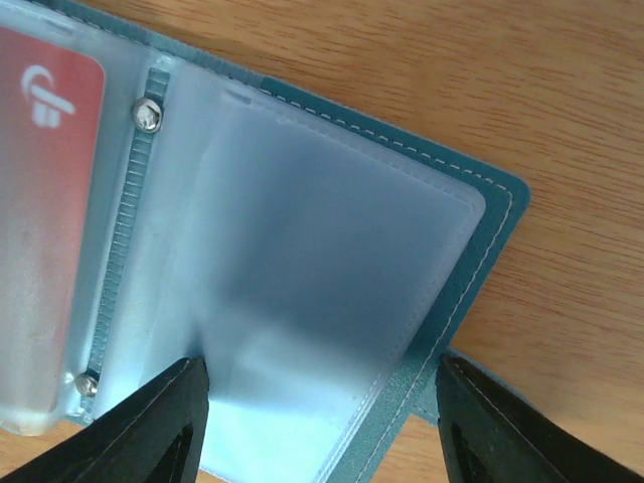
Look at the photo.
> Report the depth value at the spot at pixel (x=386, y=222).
3.2 inches
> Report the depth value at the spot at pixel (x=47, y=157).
3.2 inches
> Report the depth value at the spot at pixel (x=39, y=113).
3.1 inches
